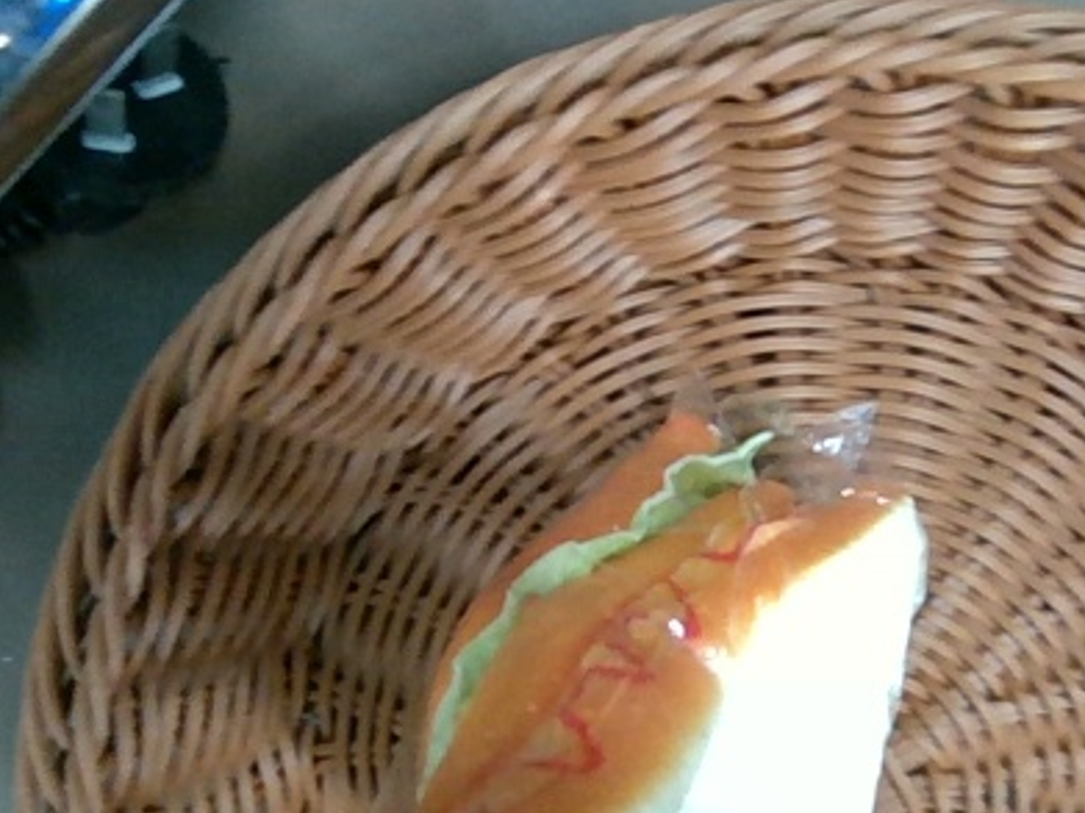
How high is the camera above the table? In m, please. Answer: 0.234 m.
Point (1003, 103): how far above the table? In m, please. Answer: 0.051 m.
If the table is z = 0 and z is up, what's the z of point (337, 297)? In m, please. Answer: 0.047 m.
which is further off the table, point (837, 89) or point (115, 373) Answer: Point (837, 89).
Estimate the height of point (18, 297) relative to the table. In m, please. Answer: 0.000 m.
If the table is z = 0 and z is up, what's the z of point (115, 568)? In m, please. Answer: 0.055 m.
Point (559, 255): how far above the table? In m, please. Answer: 0.029 m.
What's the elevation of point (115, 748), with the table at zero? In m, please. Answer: 0.049 m.
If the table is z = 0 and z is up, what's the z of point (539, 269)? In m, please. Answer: 0.028 m.
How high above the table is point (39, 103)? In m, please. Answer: 0.075 m.
